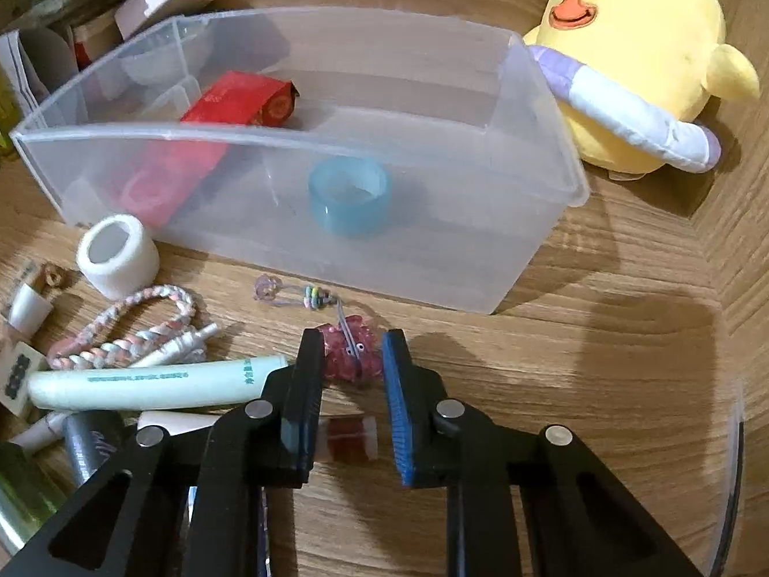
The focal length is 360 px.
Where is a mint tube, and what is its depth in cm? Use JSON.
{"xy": [154, 384], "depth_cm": 10.4}
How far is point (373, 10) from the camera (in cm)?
18.6
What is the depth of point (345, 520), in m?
0.09
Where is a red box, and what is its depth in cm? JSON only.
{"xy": [240, 99], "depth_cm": 20.6}
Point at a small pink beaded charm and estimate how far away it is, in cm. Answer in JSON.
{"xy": [353, 358], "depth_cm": 12.6}
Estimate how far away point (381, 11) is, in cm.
18.5
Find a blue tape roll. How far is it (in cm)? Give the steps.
Location: (350, 197)
Endpoints: (309, 193), (390, 200)
Apparent span = sqrt((390 - 309)**2 + (200 - 193)**2) = 81 px
Physical span ~ 2.5 cm
Distance = focal length * physical span / apparent span = 360 * 2.5 / 81 = 11.1 cm
